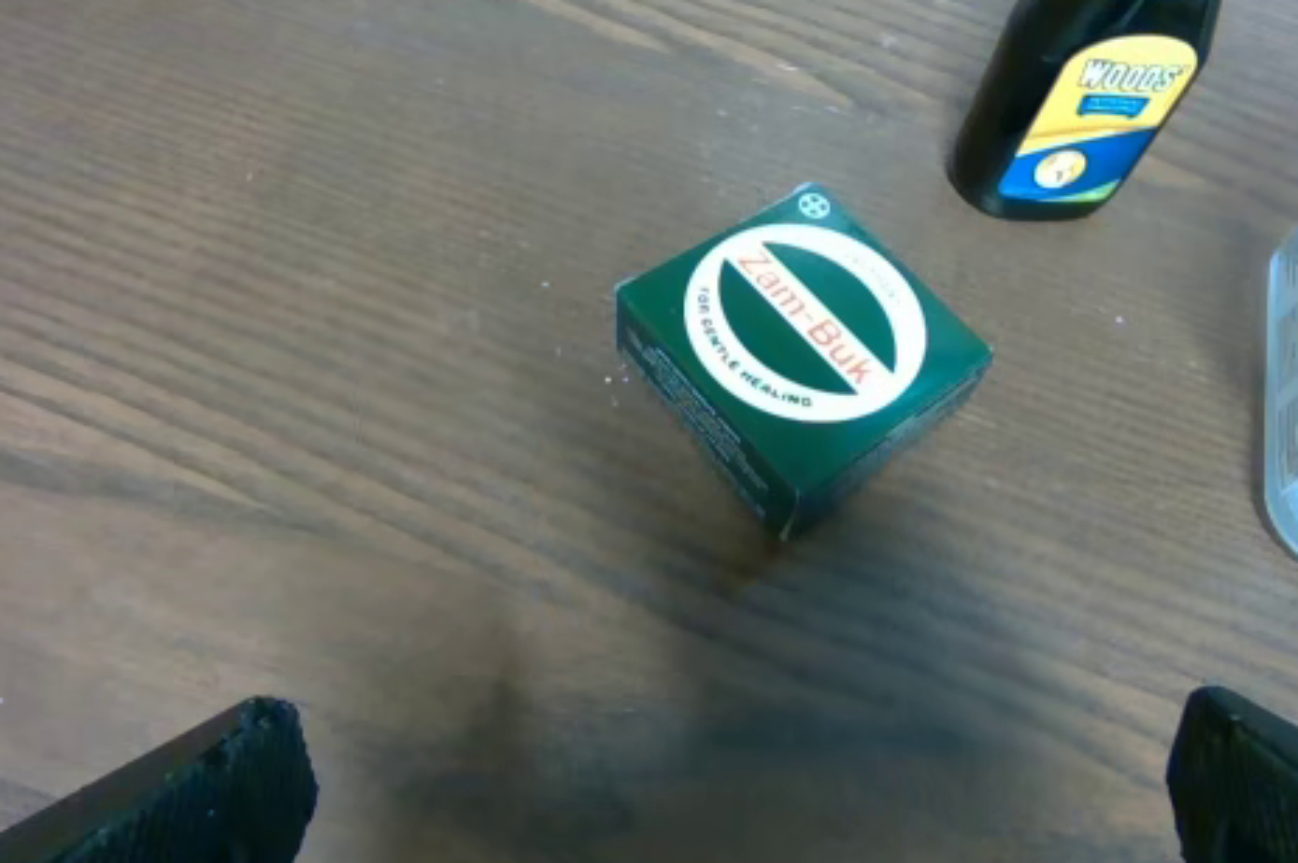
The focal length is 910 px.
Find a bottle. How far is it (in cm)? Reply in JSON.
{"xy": [1100, 54], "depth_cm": 22.2}
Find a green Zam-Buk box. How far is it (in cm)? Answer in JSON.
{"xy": [803, 348], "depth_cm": 20.5}
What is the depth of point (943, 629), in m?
0.20
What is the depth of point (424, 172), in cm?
25.2
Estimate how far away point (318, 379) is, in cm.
21.6
